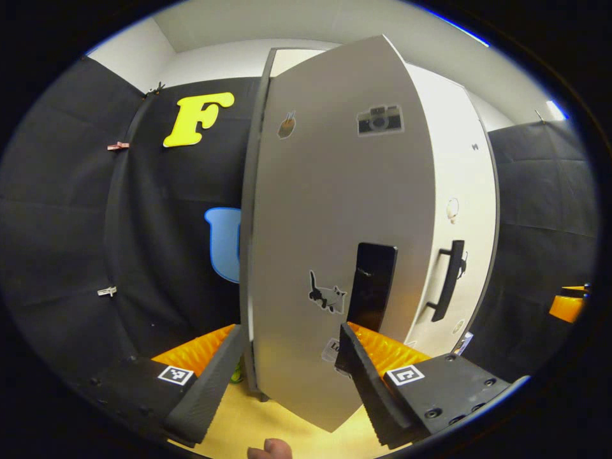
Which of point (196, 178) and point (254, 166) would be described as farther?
point (196, 178)

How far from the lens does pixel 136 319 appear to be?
2.010ft

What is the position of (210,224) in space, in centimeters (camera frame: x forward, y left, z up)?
(72.5, 37.0, 2.5)

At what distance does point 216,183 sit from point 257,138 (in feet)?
1.558

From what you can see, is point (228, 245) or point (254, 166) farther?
point (228, 245)

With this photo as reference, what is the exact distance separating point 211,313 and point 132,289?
0.400 metres

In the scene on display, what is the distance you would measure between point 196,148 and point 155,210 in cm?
33.8

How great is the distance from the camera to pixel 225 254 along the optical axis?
74.0 centimetres

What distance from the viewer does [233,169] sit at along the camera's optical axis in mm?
722

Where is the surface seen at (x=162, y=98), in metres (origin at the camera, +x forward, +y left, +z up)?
(0.636, 0.715, 0.782)

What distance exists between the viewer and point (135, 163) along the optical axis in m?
0.626

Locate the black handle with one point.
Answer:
(451, 280)

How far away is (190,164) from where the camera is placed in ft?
2.272

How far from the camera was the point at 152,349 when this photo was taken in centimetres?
63.5

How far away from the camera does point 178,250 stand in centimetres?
70.0

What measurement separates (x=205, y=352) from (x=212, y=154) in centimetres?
81.3

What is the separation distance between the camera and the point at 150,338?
638 millimetres

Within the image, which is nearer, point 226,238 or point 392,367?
point 392,367
